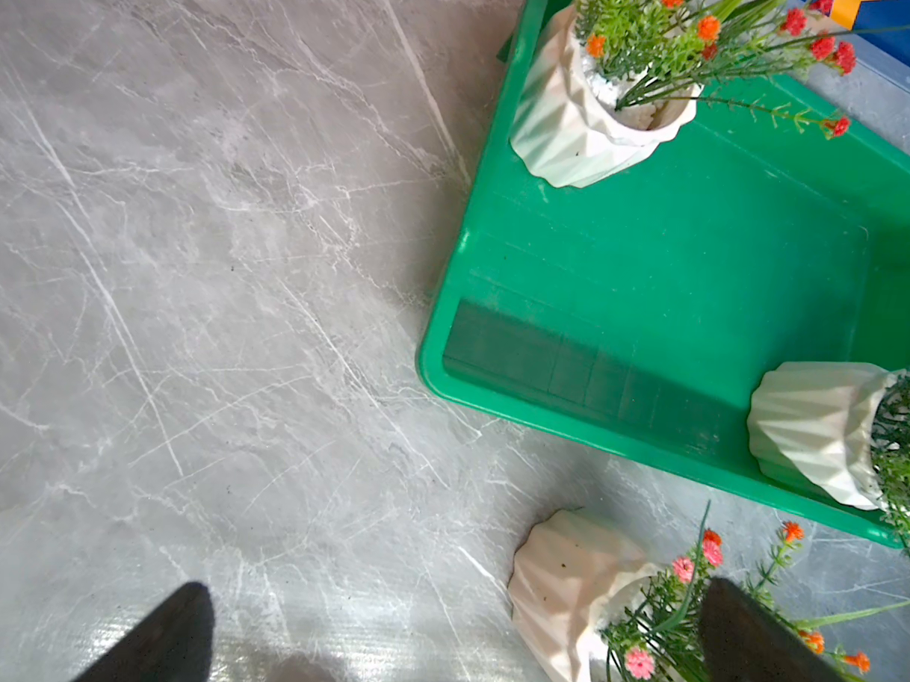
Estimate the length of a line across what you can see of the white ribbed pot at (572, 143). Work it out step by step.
Real size ≈ 7.7 cm
Opposite edges: (530, 72), (641, 160)
Size in the image = sqrt((641 - 530)^2 + (160 - 72)^2) = 142 px
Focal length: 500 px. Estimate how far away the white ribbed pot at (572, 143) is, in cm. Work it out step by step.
Distance = focal length * real size / size in the image = 500 * 7.7 / 142 = 27.1 cm
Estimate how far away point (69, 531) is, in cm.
25.3
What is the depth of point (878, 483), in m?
0.305
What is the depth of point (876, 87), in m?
0.435
